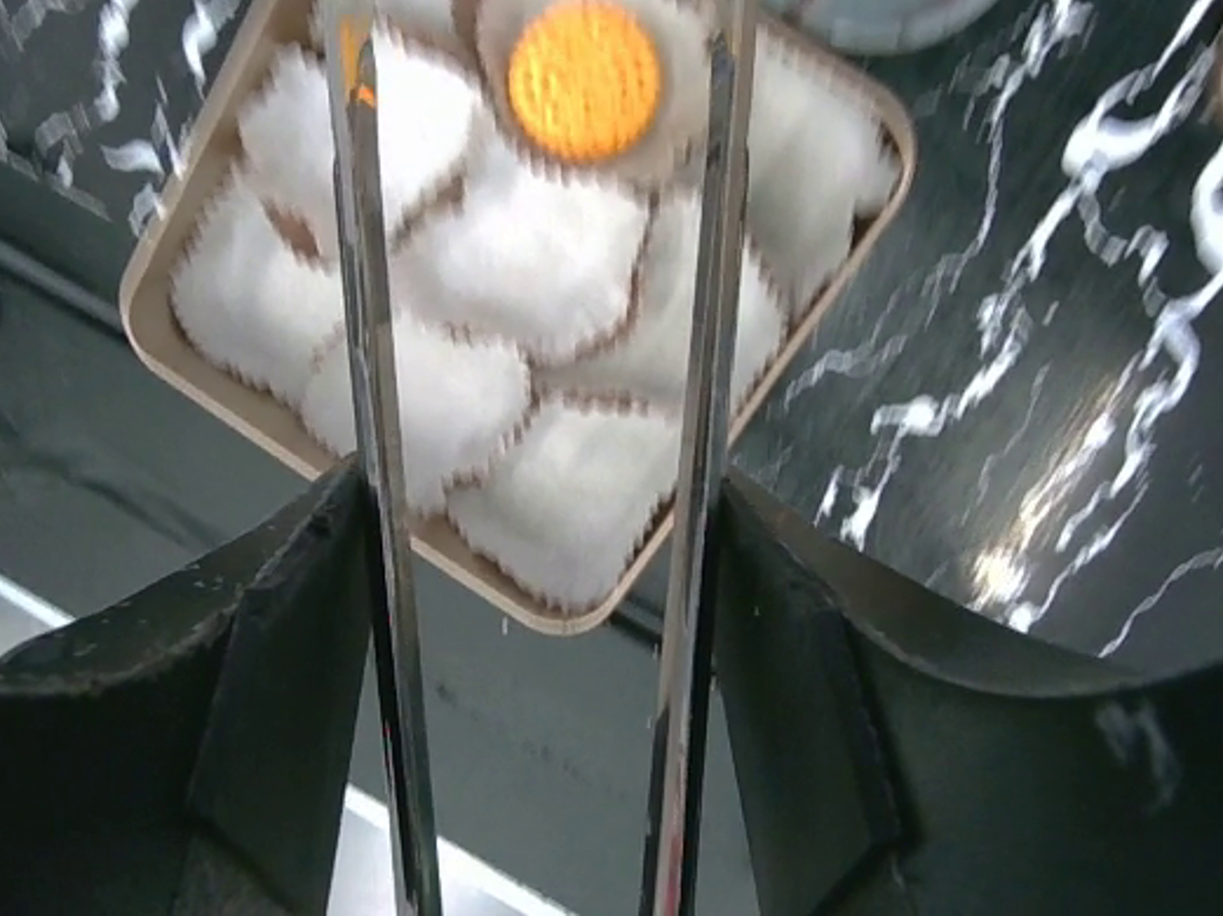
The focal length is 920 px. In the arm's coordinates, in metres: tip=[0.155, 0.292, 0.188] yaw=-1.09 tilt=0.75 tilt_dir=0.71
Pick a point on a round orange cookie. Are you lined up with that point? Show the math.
Round orange cookie: at (585, 71)
Where the gripper would land if lowered straight down: (647, 351)
Gap right in the image ≈ -0.020 m
Gap up in the image ≈ 0.088 m
Image right, in the arm's axes = (cos(yaw), sin(yaw)) = (cos(-1.09), sin(-1.09)) = (0.462, -0.887)
Image up, in the arm's axes = (-sin(yaw), cos(yaw)) = (0.887, 0.462)
Move = gap right × image right + gap up × image up = -0.020 × (0.462, -0.887) + 0.088 × (0.887, 0.462) = (0.069, 0.058) m
New position = tip + move = (0.155, 0.292) + (0.069, 0.058) = (0.224, 0.350) m
Length of the move = √(0.069² + 0.058²) = 0.090 m
Lined up (within 0.02 m)? 0.090 ≥ 0.02, so no
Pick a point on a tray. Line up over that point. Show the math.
Tray: at (278, 12)
Where the gripper would land if lowered straight down: (647, 351)
Gap right in the image ≈ -0.108 m
Gap up in the image ≈ 0.105 m
Image right, in the arm's axes = (cos(yaw), sin(yaw)) = (cos(-1.09), sin(-1.09)) = (0.462, -0.887)
Image up, in the arm's axes = (-sin(yaw), cos(yaw)) = (0.887, 0.462)
Move = gap right × image right + gap up × image up = -0.108 × (0.462, -0.887) + 0.105 × (0.887, 0.462) = (0.043, 0.144) m
New position = tip + move = (0.155, 0.292) + (0.043, 0.144) = (0.198, 0.436) m
Length of the move = √(0.043² + 0.144²) = 0.150 m
Lined up before the move (within 0.02 m)? 0.150 ≥ 0.02, so no
